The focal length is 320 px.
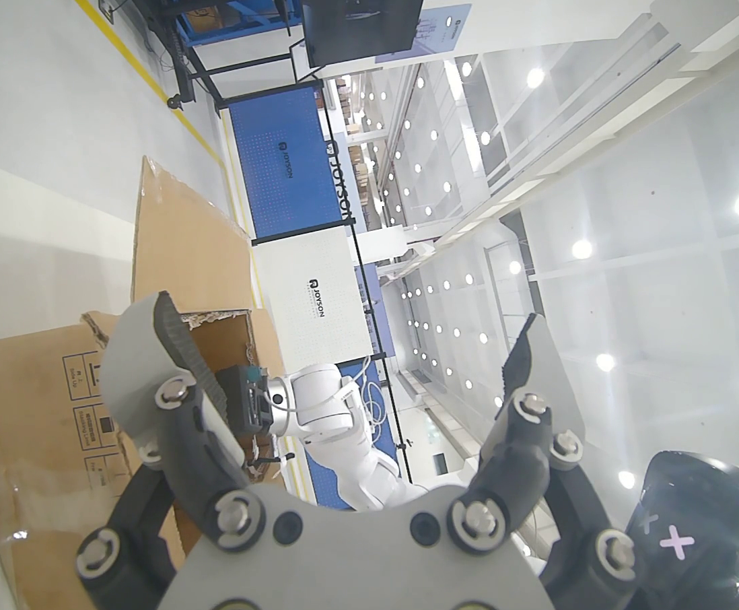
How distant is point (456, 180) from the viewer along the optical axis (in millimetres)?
5880

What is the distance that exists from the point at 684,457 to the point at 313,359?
303.8cm

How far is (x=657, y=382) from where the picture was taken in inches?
162.66

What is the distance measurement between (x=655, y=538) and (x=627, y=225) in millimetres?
4978

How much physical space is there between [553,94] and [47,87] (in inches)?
208.30

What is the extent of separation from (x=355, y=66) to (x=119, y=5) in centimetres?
189.0

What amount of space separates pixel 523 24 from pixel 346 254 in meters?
2.820

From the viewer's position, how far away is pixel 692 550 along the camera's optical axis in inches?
14.53

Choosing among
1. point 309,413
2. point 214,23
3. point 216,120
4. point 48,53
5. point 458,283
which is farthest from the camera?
point 458,283

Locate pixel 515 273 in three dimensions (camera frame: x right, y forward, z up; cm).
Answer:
(257.7, 571.6, 56.5)

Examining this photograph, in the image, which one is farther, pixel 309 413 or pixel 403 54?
pixel 403 54

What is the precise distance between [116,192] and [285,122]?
2.233m

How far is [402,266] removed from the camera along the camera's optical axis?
699.0cm

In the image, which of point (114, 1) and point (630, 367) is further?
point (630, 367)

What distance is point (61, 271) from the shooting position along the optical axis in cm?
34.1

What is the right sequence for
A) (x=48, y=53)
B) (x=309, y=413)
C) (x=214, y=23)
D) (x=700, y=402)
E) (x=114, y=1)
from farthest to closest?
(x=700, y=402) > (x=214, y=23) > (x=114, y=1) > (x=48, y=53) > (x=309, y=413)

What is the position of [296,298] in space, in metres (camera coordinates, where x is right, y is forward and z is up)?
(-0.734, 3.223, 0.064)

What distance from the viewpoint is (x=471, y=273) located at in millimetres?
6637

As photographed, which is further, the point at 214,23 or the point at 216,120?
the point at 216,120

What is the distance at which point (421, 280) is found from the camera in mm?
7360

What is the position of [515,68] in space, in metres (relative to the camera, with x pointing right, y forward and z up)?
(2.072, 4.423, 3.356)

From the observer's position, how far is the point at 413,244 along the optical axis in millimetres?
6642

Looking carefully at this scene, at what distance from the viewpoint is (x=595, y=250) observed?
439.2cm
